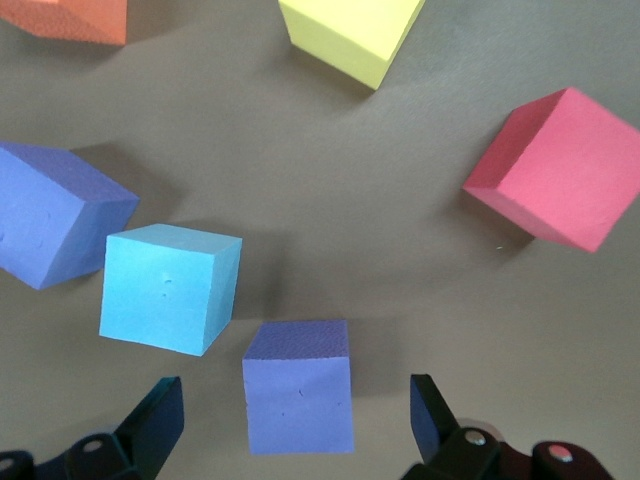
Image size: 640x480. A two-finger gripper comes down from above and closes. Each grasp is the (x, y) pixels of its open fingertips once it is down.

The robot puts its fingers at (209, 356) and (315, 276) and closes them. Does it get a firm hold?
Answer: No

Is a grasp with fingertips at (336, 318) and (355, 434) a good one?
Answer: Yes

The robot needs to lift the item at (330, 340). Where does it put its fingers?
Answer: [[240, 382], [367, 379]]

